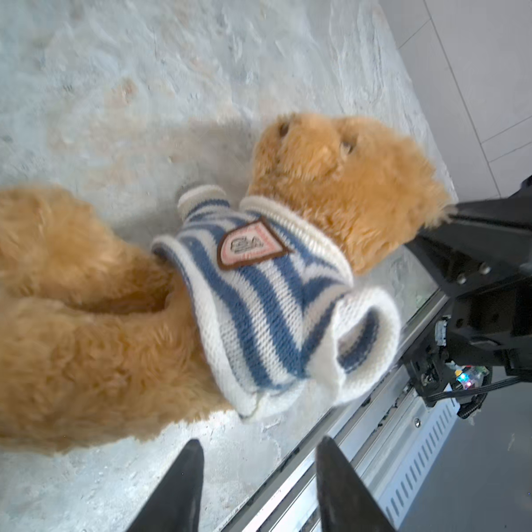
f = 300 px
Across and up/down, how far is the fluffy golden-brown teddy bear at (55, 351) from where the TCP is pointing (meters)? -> 0.076 m left, then 0.015 m up.
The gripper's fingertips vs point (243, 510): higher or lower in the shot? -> Higher.
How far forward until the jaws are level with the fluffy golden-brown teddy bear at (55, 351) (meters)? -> Around 0.030 m.
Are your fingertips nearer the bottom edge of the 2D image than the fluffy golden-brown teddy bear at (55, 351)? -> Yes.
